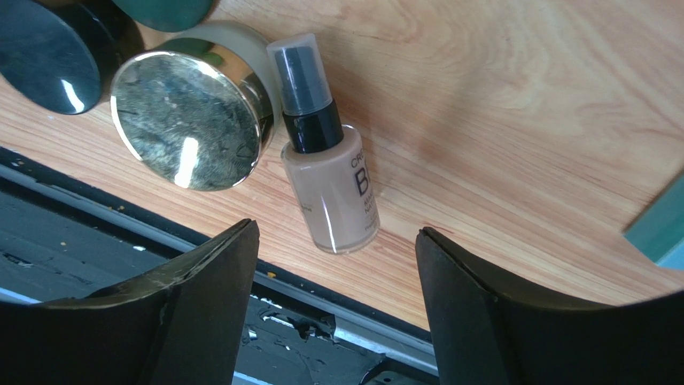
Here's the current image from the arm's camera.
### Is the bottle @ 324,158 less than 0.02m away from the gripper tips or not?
no

